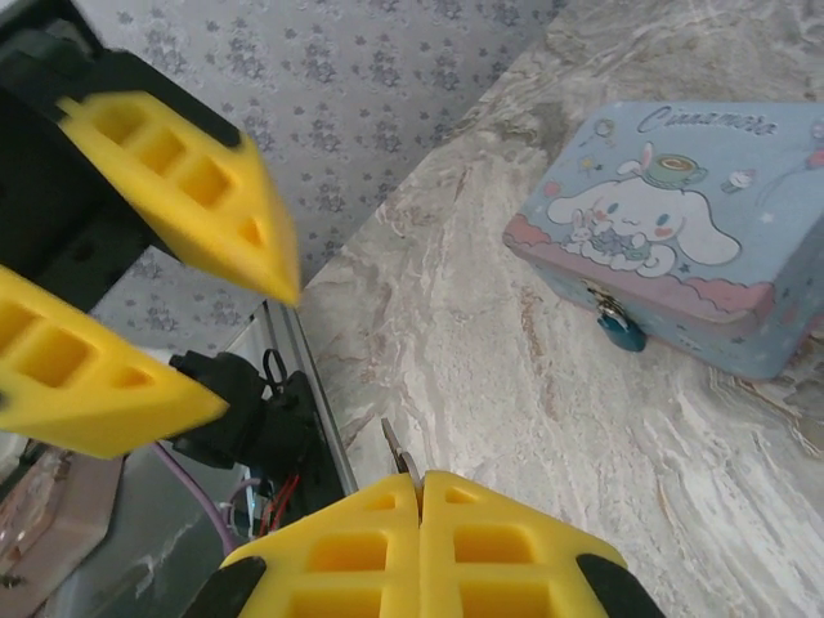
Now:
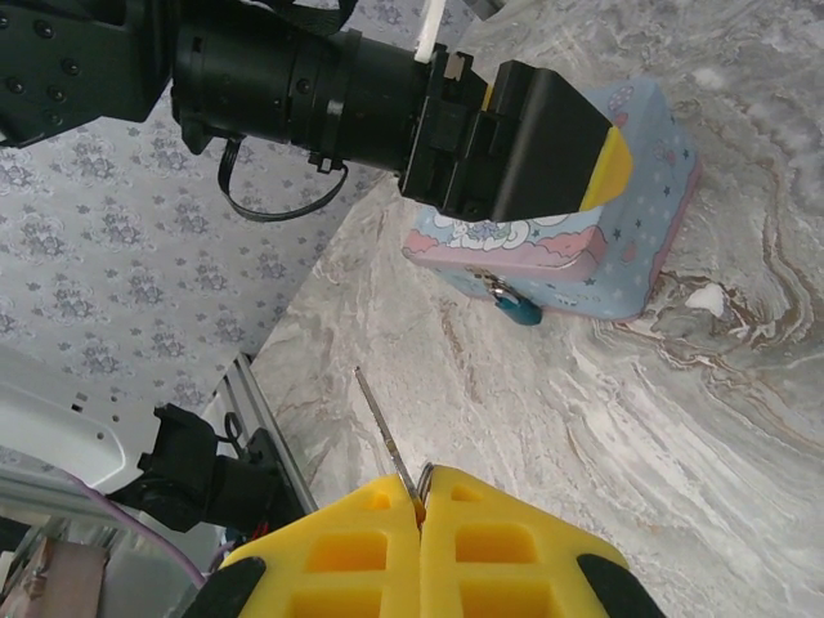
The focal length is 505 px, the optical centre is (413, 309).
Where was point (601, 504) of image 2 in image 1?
[688, 578]
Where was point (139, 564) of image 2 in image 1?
[158, 469]
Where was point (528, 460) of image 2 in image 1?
[605, 501]
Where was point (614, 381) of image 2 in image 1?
[726, 446]
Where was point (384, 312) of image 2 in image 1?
[453, 284]
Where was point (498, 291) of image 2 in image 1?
[609, 311]
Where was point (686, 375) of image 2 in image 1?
[820, 468]
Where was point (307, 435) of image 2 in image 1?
[349, 394]
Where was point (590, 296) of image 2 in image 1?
[727, 351]
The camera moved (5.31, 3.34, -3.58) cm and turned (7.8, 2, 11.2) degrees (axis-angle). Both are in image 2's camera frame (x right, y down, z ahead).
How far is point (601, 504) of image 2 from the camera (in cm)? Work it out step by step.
Match in image 1: (688, 578)
Lens distortion: small
Corrected for the turn = (688, 578) rotated by (-7.8, -2, -11.2) degrees = (742, 603)
Disparity in x = 742 − 601 = 141 px
Pixels from centre = 742 − 413 = 329 px
Depth = (focal length × move right − pixels from centre × move ahead) ÷ disparity = (505 × 5.31 − 329 × (-3.58)) ÷ 141 = (2681.55 − (-1177.82)) ÷ 141 = 3859.37 ÷ 141 = 27.4 cm
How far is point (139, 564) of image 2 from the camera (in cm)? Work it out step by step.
Match in image 1: (158, 469)
Lens distortion: small
Corrected for the turn = (158, 469) rotated by (-7.8, -2, -11.2) degrees = (165, 605)
Disparity in y = 605 − 564 = 41 px
Pixels from centre = 605 − 309 = 296 px
Depth = (focal length × move down − pixels from centre × move ahead) ÷ disparity = (505 × 3.34 − 296 × (-3.58)) ÷ 41 = (1686.7 − (-1059.68)) ÷ 41 = 2746.38 ÷ 41 = 67.0 cm
